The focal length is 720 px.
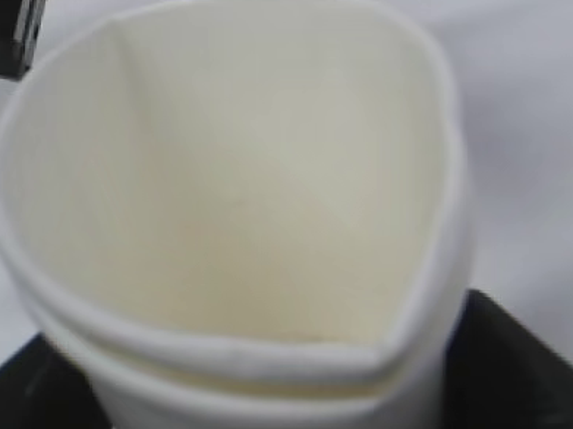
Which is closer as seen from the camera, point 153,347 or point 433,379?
point 153,347

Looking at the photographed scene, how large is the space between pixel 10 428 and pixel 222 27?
0.241 ft

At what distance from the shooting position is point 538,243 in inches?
10.07

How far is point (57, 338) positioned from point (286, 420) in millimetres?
36

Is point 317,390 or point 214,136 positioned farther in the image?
point 214,136

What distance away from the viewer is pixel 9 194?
104mm

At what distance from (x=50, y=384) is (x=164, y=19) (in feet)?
0.206

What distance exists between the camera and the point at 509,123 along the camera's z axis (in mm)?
311

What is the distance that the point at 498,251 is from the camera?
0.256m

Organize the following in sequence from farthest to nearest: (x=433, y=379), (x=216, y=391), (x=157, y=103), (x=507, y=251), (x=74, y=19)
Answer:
(x=74, y=19)
(x=507, y=251)
(x=157, y=103)
(x=433, y=379)
(x=216, y=391)

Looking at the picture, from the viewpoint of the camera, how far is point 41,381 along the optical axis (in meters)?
0.090

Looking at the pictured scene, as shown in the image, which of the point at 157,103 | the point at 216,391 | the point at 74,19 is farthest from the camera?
the point at 74,19

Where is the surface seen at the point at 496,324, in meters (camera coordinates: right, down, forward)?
(0.030, 0.016, 0.104)

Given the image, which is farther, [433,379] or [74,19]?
[74,19]

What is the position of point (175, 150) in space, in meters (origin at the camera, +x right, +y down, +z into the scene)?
(-0.021, -0.012, 0.133)

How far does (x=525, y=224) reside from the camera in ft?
0.865

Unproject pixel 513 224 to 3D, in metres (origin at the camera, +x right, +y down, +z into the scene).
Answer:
(0.083, 0.004, 0.264)

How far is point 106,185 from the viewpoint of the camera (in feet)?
0.407

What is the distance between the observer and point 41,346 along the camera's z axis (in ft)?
0.324

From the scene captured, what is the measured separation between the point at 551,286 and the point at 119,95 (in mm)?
171

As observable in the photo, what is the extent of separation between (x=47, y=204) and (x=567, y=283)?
0.185 m

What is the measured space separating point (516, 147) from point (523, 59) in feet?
0.232

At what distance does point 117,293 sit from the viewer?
13.0 cm
